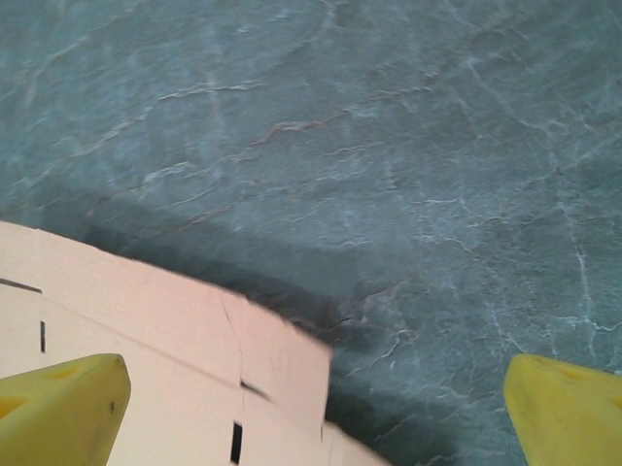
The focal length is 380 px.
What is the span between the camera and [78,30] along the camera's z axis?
243 mm

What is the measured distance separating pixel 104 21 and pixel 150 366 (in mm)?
207

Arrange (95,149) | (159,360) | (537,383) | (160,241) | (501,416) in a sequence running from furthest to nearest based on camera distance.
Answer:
(95,149)
(160,241)
(159,360)
(501,416)
(537,383)

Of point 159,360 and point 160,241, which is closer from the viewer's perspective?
point 159,360

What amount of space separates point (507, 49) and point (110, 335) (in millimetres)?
219

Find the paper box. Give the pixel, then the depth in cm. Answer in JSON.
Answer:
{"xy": [146, 320], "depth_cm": 18.0}

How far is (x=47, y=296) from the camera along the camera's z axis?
0.214m

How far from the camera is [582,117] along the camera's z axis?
0.123 metres

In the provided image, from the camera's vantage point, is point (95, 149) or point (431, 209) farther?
point (95, 149)

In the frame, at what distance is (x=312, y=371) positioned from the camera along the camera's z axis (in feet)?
0.467

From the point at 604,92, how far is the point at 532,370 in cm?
9.5

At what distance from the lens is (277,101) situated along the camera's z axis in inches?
6.88

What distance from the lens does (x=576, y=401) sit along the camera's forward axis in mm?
69

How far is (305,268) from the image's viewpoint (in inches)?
6.50

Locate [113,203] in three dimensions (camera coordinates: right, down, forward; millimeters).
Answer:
(-119, -16, 222)

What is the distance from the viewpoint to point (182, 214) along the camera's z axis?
0.198 metres

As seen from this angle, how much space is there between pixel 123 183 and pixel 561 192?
0.214 metres

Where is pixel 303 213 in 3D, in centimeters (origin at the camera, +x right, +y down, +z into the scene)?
(-0.5, -0.7, 16.6)
